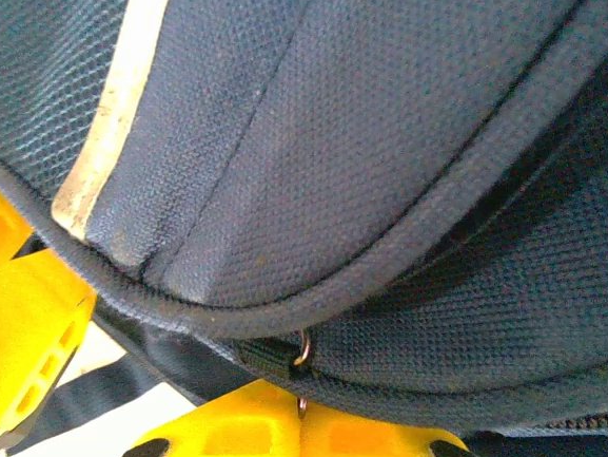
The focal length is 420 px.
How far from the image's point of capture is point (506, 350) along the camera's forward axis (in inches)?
2.46

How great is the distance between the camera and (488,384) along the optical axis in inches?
2.43

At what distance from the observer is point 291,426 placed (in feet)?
0.219

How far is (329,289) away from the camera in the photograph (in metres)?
0.059

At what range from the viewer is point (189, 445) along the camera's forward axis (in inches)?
2.41

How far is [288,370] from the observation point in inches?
2.71

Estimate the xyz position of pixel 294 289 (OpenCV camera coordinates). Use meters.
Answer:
(-0.001, 0.009, 0.061)

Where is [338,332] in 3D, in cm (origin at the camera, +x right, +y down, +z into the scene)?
(0.6, 1.8, 7.0)

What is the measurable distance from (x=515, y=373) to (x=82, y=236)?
2.96 inches

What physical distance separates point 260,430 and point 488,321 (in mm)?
41

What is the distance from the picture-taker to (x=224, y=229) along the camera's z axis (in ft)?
0.210

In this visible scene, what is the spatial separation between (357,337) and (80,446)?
21.8cm

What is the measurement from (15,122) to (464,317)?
8.9cm

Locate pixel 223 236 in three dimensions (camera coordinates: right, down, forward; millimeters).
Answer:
(-12, 1, 64)

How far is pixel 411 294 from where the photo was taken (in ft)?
0.226

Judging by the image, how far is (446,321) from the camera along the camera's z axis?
0.067 meters
